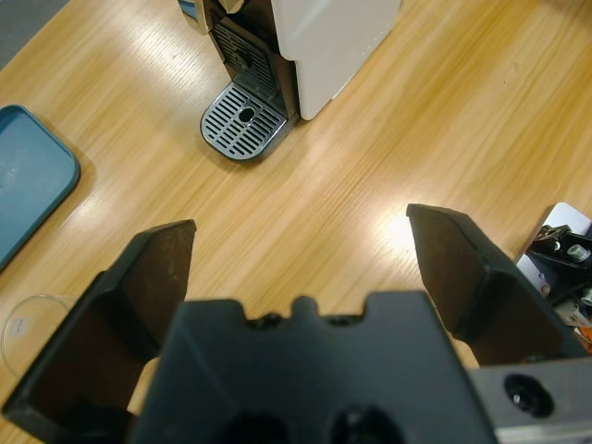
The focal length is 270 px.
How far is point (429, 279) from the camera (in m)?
0.105
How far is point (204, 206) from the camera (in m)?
0.316
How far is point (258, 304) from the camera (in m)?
0.295
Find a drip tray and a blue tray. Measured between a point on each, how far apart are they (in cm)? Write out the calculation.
Drip tray: pixel (241, 127), depth ~ 30.4 cm
Blue tray: pixel (40, 170), depth ~ 33.1 cm
Offset across the image ~ 25.9 cm
Depth offset = 33.1 - 30.4 = 2.7 cm
Distance = sqrt(offset across the image**2 + depth offset**2) = sqrt(25.9**2 + 2.7**2) = 26.0 cm
